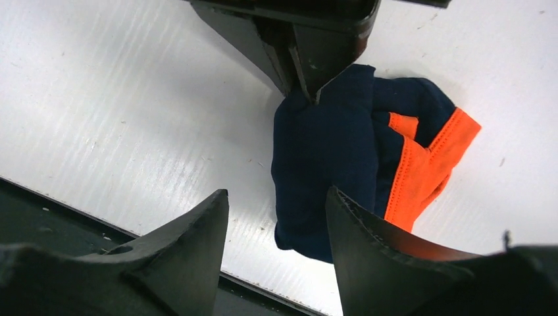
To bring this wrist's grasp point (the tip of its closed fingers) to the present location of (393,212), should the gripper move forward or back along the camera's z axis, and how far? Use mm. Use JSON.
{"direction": "forward", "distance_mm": 28}

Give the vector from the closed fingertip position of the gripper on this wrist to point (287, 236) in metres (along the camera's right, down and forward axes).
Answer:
(0.006, 0.023, 0.005)

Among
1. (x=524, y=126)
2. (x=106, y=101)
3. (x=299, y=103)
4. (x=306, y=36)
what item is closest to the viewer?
(x=306, y=36)

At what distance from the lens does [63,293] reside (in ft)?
0.13

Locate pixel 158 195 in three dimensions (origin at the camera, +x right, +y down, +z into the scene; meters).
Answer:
(-0.079, 0.023, 0.187)

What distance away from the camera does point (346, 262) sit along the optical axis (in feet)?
0.34

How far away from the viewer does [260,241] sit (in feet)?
0.67

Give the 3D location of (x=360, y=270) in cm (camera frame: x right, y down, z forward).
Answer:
(2.5, 3.3, 8.6)

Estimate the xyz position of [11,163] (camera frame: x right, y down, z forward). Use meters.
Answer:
(-0.161, 0.002, 0.170)

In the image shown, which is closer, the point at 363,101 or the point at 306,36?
the point at 306,36

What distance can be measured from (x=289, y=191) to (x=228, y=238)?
75 mm

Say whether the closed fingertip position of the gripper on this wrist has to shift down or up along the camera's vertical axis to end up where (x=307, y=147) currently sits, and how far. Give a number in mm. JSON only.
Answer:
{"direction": "up", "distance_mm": 25}

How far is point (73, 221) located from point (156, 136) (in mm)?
79

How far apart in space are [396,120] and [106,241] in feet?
0.68

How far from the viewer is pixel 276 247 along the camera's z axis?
0.683ft

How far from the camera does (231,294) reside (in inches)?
8.33

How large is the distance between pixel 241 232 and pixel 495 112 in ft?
0.69

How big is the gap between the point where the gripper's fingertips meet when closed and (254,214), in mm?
57

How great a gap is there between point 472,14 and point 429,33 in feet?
0.10

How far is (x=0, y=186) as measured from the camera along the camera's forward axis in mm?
172

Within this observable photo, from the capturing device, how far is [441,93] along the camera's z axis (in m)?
0.18

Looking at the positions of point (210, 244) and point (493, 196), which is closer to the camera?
point (210, 244)

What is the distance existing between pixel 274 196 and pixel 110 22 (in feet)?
0.48

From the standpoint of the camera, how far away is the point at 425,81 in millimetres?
182

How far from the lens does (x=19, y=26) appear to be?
0.15 metres

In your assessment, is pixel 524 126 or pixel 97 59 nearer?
pixel 97 59

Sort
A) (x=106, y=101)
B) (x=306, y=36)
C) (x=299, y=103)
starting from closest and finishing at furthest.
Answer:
1. (x=306, y=36)
2. (x=299, y=103)
3. (x=106, y=101)
